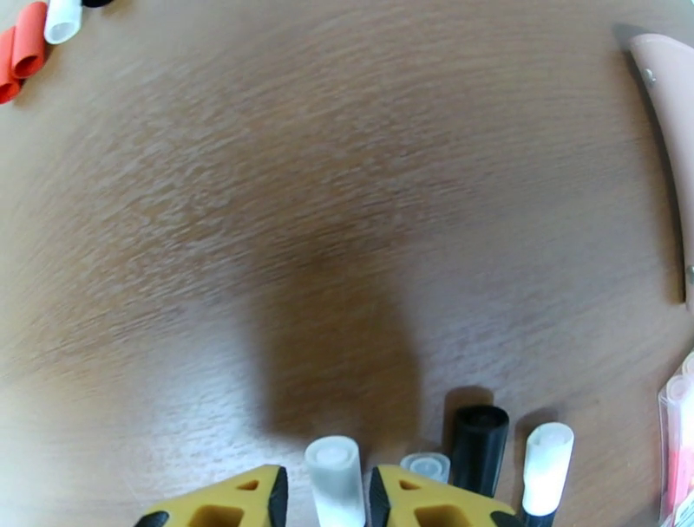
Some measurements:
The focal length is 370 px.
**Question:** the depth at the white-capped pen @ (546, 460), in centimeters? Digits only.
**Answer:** 9.1

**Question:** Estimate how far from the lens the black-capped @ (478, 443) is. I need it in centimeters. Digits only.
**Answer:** 9.1

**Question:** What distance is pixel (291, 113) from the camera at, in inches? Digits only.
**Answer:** 3.5

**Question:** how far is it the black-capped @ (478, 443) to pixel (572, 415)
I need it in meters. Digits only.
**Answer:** 0.043

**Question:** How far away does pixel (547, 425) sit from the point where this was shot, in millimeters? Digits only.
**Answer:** 98

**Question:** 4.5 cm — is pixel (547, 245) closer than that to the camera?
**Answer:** No

